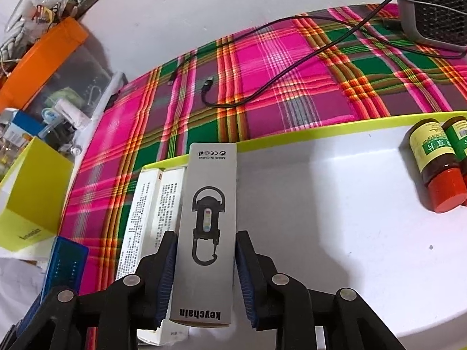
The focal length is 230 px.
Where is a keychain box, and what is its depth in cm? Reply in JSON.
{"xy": [204, 268], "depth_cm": 10.4}
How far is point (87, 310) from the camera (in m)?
0.063
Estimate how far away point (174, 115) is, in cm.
27.3
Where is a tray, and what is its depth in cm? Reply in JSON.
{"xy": [332, 202], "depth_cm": 13.2}
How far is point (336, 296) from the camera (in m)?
0.065
